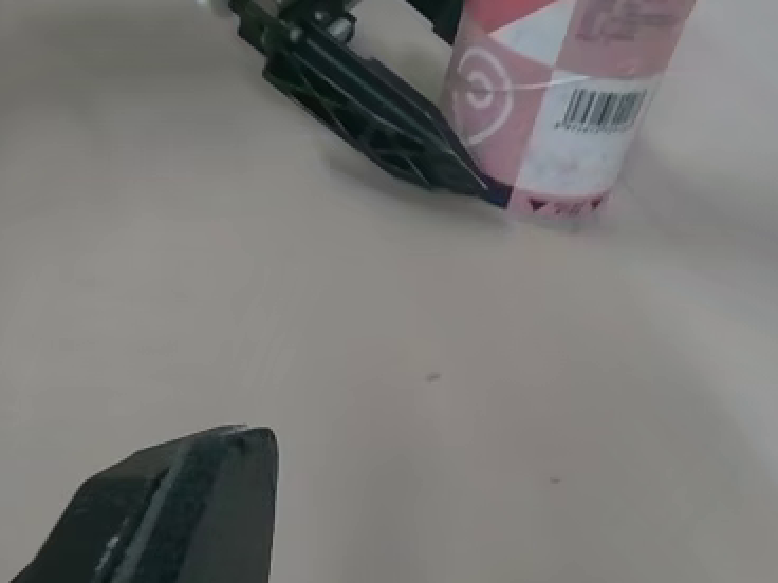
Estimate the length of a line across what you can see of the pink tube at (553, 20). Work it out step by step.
True size ≈ 6.4 cm
Endpoints: (467, 0), (673, 49)
Size in pixels = √((673 − 467)² + (49 − 0)²) = 212 px
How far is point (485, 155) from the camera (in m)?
0.275
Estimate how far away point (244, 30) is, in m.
0.258
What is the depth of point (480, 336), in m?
0.239
